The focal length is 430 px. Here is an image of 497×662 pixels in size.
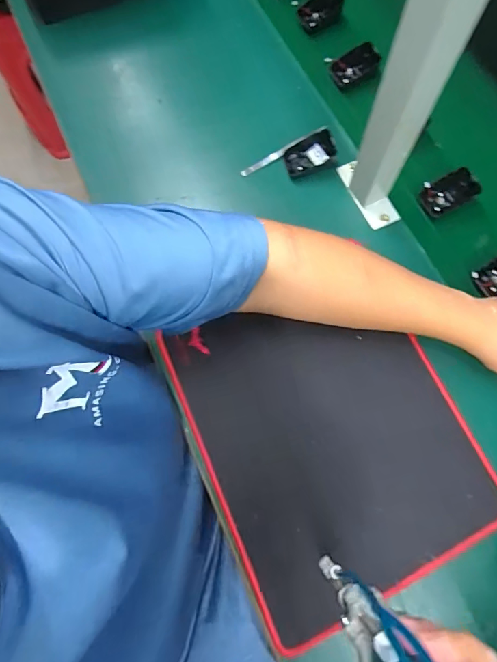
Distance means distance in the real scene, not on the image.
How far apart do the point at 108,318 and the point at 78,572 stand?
14.6 cm

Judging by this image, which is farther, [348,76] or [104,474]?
[348,76]

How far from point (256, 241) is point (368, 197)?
0.724 ft

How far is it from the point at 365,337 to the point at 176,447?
23.2 centimetres

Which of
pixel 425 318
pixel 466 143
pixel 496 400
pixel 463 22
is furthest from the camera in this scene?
pixel 466 143

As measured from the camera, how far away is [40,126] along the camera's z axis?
1.106 meters

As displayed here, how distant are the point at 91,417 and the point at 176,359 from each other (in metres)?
0.188

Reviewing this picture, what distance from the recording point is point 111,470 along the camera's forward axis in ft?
1.050

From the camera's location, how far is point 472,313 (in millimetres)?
409

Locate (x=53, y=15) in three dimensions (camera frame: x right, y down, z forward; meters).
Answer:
(-0.275, -0.450, 0.564)

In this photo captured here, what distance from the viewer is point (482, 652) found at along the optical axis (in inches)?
9.15

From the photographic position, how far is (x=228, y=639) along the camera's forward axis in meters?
0.562

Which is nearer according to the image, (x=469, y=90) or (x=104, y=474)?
(x=104, y=474)

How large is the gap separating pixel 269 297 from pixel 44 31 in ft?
1.736

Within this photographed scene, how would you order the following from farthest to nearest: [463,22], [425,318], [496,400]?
[496,400] > [425,318] > [463,22]

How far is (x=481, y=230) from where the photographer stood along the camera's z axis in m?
0.511

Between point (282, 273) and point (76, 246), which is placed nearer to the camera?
point (76, 246)

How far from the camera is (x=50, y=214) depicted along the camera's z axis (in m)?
0.270

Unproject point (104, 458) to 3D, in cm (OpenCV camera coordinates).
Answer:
(-9.4, 8.0, 31.9)

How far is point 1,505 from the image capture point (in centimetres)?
25.1

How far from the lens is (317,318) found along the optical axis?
42.6 cm

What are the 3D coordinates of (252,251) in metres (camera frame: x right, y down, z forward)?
(0.005, -0.070, 0.358)

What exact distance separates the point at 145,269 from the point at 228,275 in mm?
69
